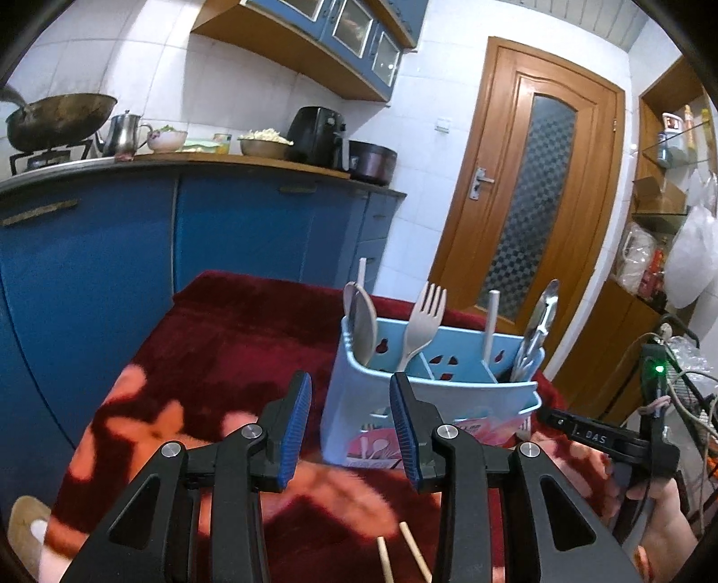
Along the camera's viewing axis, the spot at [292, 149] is 999 mm out.
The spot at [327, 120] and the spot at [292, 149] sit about 190 mm from each other.
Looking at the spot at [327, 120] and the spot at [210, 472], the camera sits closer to the spot at [210, 472].
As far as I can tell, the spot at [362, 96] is 1245 mm from the camera.
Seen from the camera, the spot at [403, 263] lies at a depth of 1566 mm.
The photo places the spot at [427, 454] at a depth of 69 mm.
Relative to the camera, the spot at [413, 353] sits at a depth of 209 mm.
